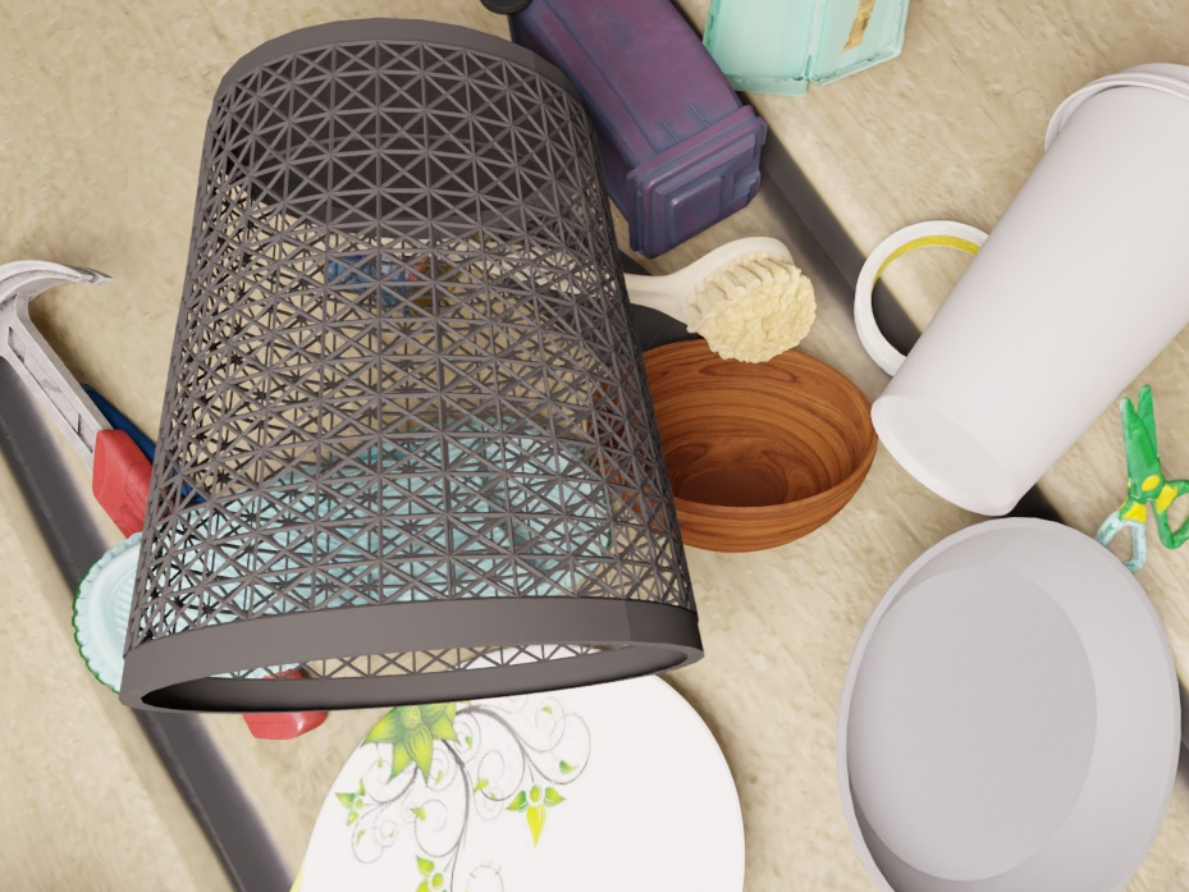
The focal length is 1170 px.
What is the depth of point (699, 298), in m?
0.59
